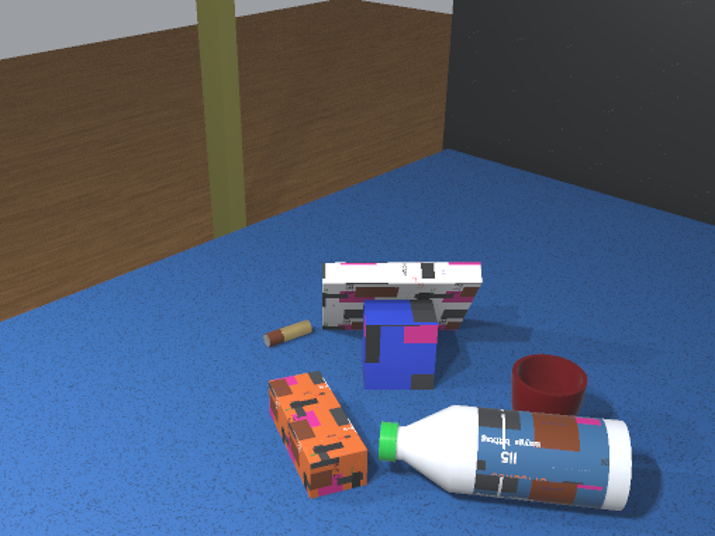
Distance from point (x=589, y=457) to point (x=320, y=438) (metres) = 0.199
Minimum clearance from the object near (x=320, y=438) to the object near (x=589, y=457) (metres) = 0.008
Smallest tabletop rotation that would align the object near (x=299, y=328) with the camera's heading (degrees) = 54
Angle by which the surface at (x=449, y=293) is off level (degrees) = 50
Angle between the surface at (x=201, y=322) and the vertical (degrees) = 90
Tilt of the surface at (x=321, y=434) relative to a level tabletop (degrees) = 0
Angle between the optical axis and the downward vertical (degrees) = 62
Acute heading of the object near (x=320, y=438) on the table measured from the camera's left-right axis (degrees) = 68
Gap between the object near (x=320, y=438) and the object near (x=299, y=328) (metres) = 0.099
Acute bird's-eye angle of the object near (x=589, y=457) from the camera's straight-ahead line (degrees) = 84
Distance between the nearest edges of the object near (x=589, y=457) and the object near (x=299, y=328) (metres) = 0.193
